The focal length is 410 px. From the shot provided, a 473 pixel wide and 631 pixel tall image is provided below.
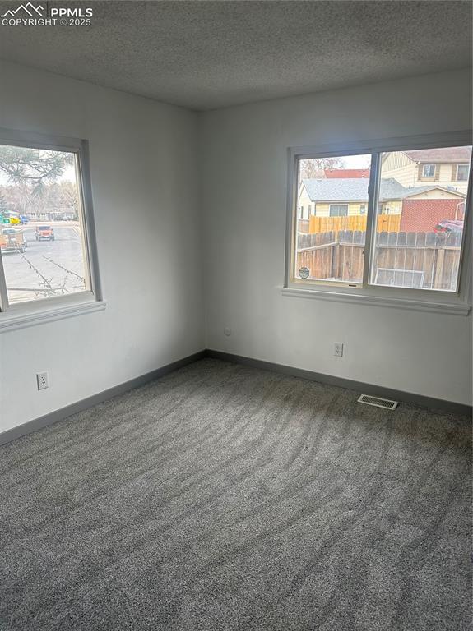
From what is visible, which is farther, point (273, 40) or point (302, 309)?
point (302, 309)

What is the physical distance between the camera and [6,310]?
2.78 m

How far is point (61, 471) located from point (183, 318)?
1.99 meters

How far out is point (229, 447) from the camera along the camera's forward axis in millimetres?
2812

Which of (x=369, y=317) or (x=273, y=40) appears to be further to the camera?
(x=369, y=317)

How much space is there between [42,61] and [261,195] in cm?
195

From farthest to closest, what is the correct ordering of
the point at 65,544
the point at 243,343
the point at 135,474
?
the point at 243,343, the point at 135,474, the point at 65,544

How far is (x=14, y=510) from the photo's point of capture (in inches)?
87.7

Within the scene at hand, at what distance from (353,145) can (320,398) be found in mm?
2087

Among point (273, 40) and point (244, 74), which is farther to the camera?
point (244, 74)

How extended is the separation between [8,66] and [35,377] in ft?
6.69

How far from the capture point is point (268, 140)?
3.62 metres

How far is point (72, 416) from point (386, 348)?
2599 mm

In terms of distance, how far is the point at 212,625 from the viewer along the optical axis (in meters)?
1.61

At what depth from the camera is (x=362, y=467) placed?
258 cm

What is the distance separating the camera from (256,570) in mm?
1854

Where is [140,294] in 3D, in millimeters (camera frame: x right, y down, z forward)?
(-870, -190, 3699)

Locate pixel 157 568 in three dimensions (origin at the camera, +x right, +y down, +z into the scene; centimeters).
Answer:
(-36, 116, 187)

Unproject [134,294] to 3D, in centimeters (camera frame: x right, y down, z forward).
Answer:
(-91, -19, 364)

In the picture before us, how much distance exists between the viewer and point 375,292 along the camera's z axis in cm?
339

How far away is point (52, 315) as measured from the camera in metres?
3.00

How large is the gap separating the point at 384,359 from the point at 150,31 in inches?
111

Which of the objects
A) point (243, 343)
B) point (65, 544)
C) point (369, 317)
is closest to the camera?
point (65, 544)
